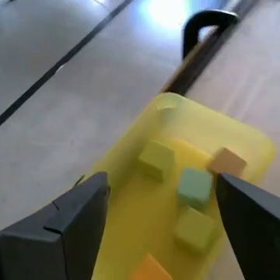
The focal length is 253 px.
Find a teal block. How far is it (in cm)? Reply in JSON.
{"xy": [194, 186], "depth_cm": 24.1}
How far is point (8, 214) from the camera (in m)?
1.221
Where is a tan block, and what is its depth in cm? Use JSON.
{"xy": [227, 162], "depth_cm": 25.0}
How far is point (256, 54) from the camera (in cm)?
36.9
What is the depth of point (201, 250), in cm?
21.2
